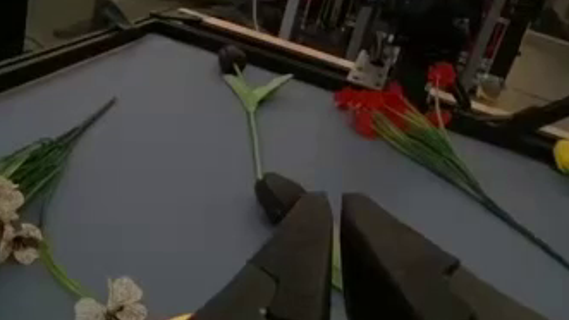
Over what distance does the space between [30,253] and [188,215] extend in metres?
0.11

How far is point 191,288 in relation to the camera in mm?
349

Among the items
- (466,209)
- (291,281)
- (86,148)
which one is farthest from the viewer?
(466,209)

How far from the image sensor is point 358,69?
31.59 inches

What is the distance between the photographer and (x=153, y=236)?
0.39 metres

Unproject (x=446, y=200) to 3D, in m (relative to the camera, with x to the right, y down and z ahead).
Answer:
(0.158, 0.039, 0.544)

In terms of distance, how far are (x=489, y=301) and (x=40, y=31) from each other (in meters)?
3.37

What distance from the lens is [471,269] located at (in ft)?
1.47

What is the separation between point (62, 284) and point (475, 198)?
1.320 ft

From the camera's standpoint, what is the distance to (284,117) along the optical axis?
0.62m

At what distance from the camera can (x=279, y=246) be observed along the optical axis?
8.1 centimetres

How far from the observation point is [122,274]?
345 millimetres

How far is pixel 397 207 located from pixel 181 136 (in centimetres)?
21.1

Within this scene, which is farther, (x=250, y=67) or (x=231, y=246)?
(x=250, y=67)

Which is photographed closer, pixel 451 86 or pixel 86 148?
pixel 86 148

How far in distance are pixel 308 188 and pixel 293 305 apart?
43.3 centimetres

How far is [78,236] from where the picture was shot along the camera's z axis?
0.36 metres

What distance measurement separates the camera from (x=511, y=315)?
2.45 inches

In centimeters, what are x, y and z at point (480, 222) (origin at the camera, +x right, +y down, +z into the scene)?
(18.3, 5.8, 52.2)

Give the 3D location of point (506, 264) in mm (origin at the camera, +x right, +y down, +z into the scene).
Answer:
(185, 86, 467)

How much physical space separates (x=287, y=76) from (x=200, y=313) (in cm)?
66.7

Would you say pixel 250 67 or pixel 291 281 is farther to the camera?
pixel 250 67

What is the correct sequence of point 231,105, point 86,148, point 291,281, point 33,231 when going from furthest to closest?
point 231,105 > point 86,148 > point 33,231 > point 291,281
